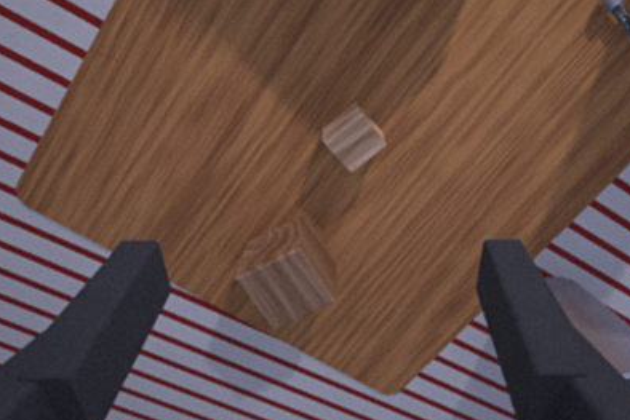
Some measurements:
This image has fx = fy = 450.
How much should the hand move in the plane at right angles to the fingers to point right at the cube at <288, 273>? 0.024 m to the left / 0.062 m down
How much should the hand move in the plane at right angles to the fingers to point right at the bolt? 0.126 m to the right / 0.045 m up
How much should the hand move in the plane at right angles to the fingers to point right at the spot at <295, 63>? 0.020 m to the left / 0.024 m up
